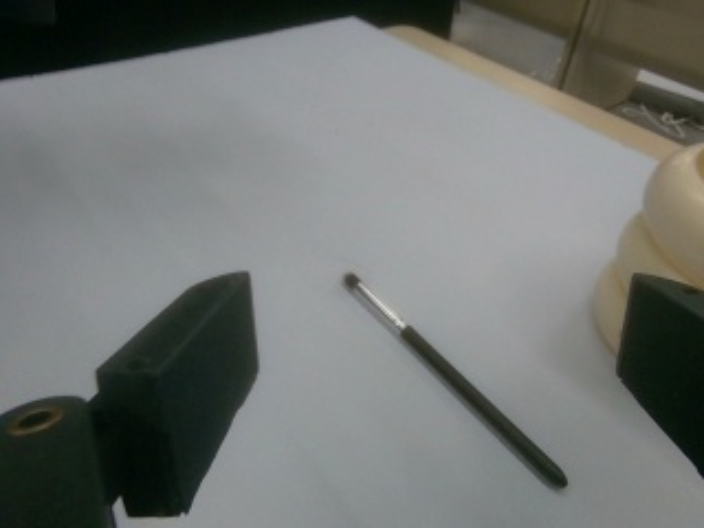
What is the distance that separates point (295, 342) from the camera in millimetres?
248

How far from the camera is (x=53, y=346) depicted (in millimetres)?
245

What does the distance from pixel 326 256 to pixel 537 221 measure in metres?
0.150

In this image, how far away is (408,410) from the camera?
22.0 cm

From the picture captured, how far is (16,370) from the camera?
23.5cm

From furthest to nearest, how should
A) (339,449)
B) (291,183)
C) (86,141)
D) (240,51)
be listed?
1. (240,51)
2. (86,141)
3. (291,183)
4. (339,449)

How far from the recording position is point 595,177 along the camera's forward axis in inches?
14.36

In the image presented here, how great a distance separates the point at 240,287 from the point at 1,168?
35.1 centimetres

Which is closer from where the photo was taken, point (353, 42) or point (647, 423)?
point (647, 423)

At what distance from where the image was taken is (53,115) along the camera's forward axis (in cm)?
40.8

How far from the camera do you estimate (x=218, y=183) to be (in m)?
0.346

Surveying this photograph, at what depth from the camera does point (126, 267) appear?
0.284m

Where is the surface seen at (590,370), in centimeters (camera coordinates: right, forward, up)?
(12.3, 23.6, -5.5)

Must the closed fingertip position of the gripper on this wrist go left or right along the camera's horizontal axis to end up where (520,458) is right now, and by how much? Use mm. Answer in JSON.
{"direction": "right", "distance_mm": 56}

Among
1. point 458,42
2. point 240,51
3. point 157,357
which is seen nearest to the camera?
point 157,357

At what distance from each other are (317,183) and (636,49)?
5.050 feet

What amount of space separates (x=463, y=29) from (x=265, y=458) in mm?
2786

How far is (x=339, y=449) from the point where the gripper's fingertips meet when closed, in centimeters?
12.2

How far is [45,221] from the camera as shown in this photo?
31.2 centimetres

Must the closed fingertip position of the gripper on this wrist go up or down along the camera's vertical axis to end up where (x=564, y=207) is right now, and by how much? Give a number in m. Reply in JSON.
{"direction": "up", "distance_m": 0.049}

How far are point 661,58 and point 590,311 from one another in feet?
5.014

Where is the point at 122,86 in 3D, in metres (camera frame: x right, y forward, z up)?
(-0.207, 0.450, 0.161)

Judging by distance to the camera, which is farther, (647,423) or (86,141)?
(86,141)

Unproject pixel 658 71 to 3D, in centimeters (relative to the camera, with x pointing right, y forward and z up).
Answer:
(95.4, 140.1, 60.0)

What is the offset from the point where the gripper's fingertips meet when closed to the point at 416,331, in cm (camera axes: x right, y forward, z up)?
(1.6, 13.7, -2.6)

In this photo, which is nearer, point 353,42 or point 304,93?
point 304,93
